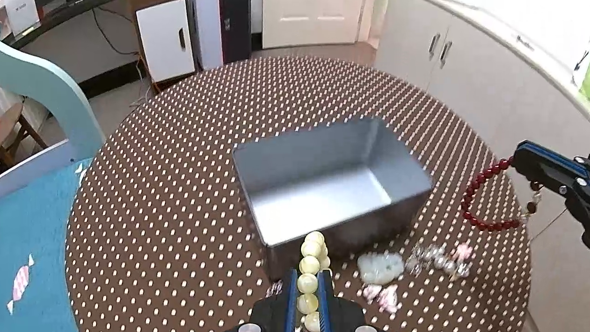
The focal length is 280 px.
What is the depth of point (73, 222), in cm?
23.8
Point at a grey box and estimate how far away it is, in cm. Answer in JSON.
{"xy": [346, 181], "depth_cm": 29.3}
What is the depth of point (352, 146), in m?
0.28
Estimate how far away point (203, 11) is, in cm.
124.5
